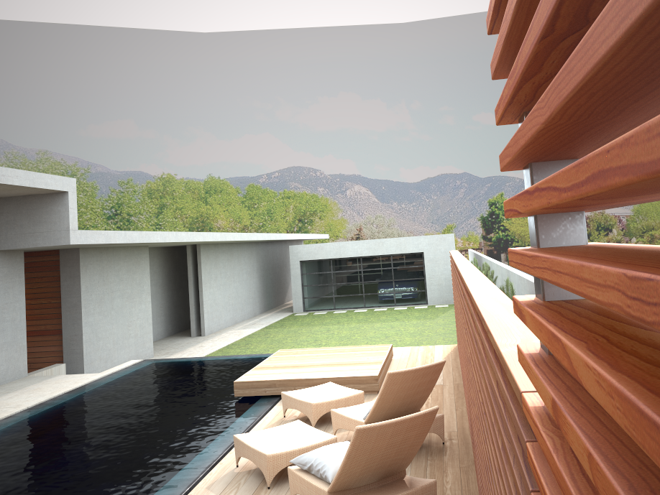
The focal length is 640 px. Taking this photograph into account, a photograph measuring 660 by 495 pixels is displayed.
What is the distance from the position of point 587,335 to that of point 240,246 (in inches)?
972

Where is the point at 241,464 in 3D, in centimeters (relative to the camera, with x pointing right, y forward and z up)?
(-84, 629, -206)

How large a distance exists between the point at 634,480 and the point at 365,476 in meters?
4.43

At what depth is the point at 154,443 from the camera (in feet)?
23.8

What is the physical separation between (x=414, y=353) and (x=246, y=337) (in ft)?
31.7

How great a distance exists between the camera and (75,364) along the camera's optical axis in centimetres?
1409

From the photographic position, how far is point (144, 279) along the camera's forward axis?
17.0 metres

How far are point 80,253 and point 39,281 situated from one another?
1305 mm

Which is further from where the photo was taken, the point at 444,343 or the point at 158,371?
the point at 444,343

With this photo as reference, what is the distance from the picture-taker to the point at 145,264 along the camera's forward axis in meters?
17.1

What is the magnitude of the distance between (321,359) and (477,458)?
17.9 ft

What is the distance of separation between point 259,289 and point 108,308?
12.3 metres

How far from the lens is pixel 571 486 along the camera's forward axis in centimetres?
73

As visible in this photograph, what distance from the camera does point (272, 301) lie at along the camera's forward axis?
95.9 ft

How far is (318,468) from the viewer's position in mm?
4917

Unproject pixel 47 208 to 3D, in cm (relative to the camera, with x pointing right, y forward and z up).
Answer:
(-492, 1115, 68)

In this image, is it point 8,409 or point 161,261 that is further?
point 161,261

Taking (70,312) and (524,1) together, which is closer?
(524,1)

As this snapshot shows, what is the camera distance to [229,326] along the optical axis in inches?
918

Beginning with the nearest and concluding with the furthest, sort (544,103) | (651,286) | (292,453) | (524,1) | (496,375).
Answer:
(651,286), (544,103), (524,1), (496,375), (292,453)

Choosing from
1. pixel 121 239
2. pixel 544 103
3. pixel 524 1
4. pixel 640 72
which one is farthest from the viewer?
pixel 121 239

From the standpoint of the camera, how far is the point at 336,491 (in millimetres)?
4713

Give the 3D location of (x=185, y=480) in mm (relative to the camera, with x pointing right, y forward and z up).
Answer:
(-1300, 5991, -2100)
